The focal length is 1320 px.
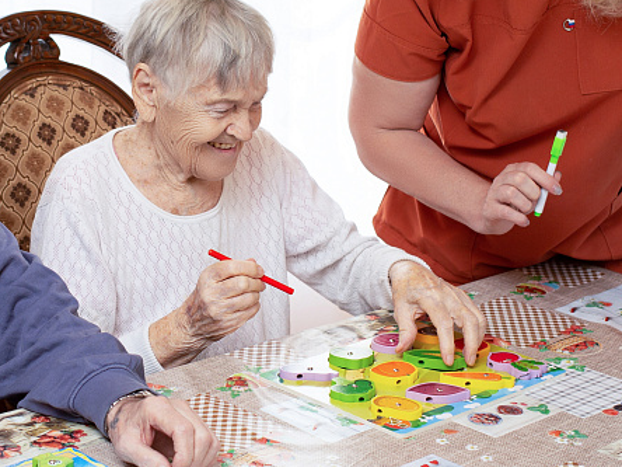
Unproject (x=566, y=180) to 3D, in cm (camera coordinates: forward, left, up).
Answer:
(206, -38, 8)

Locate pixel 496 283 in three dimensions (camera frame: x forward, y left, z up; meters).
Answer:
(2.09, -0.28, -0.08)

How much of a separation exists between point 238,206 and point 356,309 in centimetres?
24

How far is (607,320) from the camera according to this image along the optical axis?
6.46ft

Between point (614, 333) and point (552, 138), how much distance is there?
322mm

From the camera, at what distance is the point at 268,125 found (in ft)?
10.7

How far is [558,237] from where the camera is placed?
6.99 ft

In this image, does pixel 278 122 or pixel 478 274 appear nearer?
pixel 478 274

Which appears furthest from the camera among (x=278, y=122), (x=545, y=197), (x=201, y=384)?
(x=278, y=122)

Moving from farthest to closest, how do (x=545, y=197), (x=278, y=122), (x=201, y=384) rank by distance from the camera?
(x=278, y=122) > (x=545, y=197) > (x=201, y=384)

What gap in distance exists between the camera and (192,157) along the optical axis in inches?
77.6

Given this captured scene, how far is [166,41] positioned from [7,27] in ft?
1.52

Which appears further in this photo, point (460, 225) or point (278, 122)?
point (278, 122)

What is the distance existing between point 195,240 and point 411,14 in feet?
1.55

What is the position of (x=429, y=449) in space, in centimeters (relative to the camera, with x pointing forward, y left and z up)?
(150, -13, -24)

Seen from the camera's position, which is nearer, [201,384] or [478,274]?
[201,384]

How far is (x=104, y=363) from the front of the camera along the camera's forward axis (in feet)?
5.02

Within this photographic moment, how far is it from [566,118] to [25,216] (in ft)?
3.01

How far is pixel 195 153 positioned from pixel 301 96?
4.27ft

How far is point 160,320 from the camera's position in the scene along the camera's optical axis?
1833 millimetres

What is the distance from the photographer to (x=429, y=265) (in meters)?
2.21

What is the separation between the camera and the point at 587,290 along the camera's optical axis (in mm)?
2089

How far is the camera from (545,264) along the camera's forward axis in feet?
7.20
